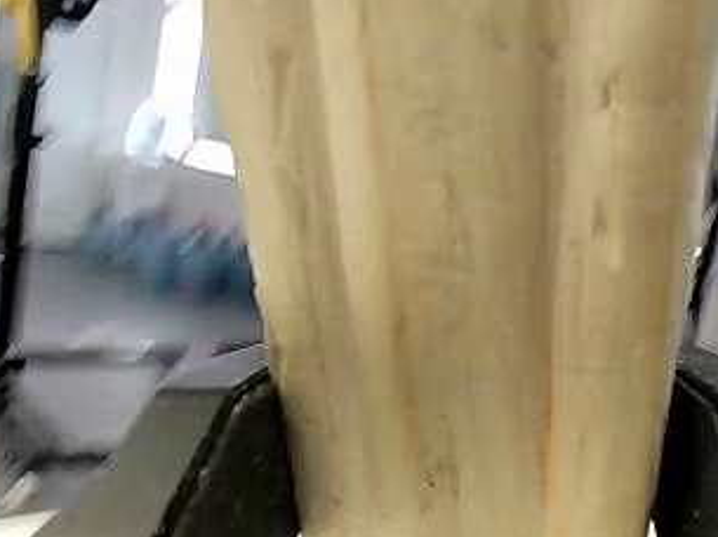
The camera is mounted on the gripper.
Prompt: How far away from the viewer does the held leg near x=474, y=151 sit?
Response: Relative to the camera, the held leg near x=474, y=151 sits at a depth of 6.0 centimetres.

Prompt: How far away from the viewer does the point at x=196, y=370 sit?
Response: Relative to the camera, the point at x=196, y=370 sits at a depth of 8.7 centimetres.

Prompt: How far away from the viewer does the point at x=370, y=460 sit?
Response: Relative to the camera, the point at x=370, y=460 sits at a depth of 7.7 centimetres.

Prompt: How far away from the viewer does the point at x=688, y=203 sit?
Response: Relative to the camera, the point at x=688, y=203 sits at a depth of 5.7 centimetres.

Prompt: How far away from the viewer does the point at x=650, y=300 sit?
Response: Relative to the camera, the point at x=650, y=300 sits at a depth of 6.0 centimetres.

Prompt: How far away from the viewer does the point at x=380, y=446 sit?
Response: Relative to the camera, the point at x=380, y=446 sits at a depth of 7.6 centimetres.

